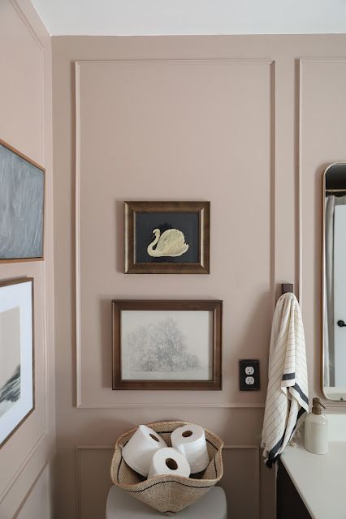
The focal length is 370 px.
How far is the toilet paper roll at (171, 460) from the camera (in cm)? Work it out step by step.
Endpoints: (149, 470), (190, 470)
Real size ≈ 15.4 cm
Size in the image = 190 - 149 = 41 px
Depth = focal length · real size / size in the image = 370 · 15.4 / 41 = 139.0 cm
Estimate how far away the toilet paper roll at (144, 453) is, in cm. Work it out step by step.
Endpoints: (154, 431), (130, 468)
Real size ≈ 17.5 cm
Size in the image = √((154 - 130)² + (468 - 431)²) = 44 px
Depth = focal length · real size / size in the image = 370 · 17.5 / 44 = 147.2 cm
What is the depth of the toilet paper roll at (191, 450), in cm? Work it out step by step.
Endpoints: (191, 424), (191, 474)
Real size ≈ 20.1 cm
Size in the image = 474 - 424 = 50 px
Depth = focal length · real size / size in the image = 370 · 20.1 / 50 = 148.7 cm
